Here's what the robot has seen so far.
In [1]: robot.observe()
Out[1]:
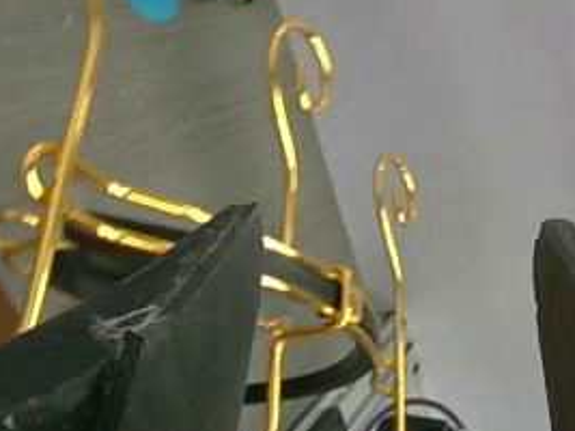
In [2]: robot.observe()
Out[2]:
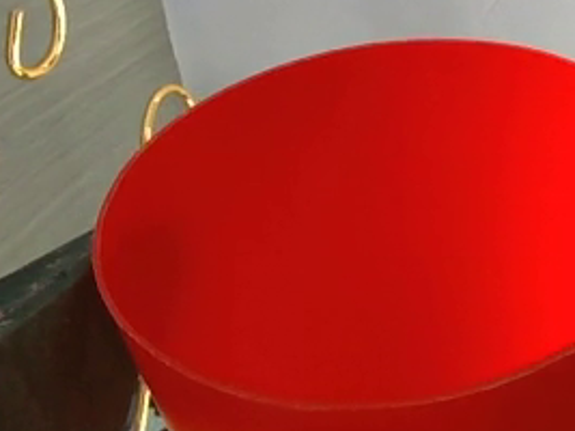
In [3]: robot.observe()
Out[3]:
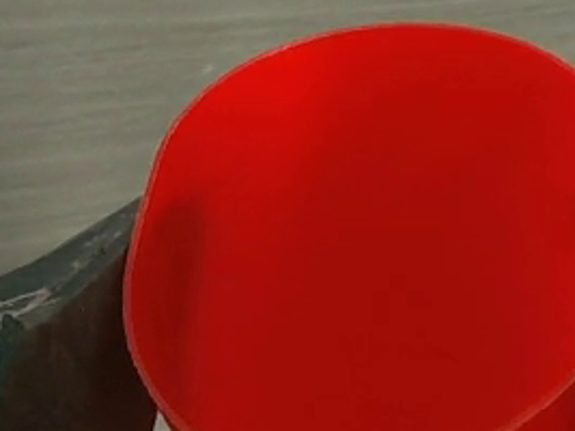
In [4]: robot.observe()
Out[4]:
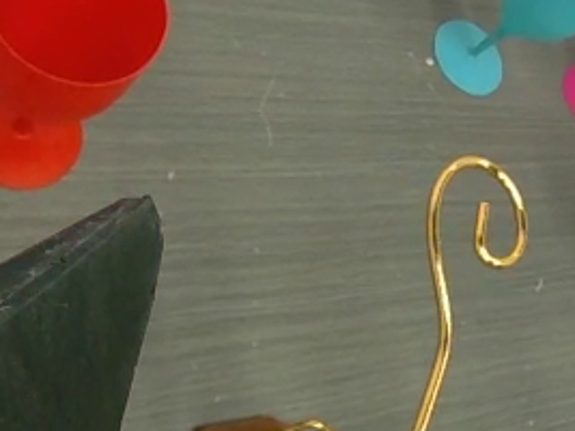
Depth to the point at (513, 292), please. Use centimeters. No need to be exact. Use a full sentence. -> The point at (513, 292) sits 67 centimetres from the camera.
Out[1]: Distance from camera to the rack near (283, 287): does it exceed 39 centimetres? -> No.
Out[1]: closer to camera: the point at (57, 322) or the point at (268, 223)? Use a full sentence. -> The nearer to the camera, of the point at (57, 322) and the point at (268, 223), is the point at (57, 322).
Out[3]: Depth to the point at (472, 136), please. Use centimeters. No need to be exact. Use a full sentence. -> The depth of the point at (472, 136) is 15 centimetres.
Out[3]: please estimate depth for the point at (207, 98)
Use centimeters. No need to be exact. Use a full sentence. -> By my estimate, the point at (207, 98) is 14 centimetres from the camera.
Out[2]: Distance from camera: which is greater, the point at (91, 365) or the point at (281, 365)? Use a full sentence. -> Of the point at (91, 365) and the point at (281, 365), the more remote from the camera is the point at (281, 365).
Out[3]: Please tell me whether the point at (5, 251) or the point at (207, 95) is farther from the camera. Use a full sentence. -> Of the point at (5, 251) and the point at (207, 95), the camera is farther from the point at (5, 251).
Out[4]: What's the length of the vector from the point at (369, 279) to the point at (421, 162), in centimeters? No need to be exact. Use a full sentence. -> The real-world distance between the point at (369, 279) and the point at (421, 162) is approximately 11 centimetres.
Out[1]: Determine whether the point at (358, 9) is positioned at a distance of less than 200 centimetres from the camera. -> Yes.
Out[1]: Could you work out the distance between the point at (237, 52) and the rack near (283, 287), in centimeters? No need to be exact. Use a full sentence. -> The segment joining the point at (237, 52) and the rack near (283, 287) has a length of 57 centimetres.
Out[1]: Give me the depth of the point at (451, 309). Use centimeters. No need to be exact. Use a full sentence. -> The camera sees the point at (451, 309) at a depth of 101 centimetres.
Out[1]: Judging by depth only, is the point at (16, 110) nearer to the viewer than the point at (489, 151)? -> Yes.
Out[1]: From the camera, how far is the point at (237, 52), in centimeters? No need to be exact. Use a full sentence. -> The distance from the camera to the point at (237, 52) is 84 centimetres.
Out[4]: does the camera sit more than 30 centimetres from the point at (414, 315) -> Yes.
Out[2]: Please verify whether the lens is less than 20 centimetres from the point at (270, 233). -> Yes.
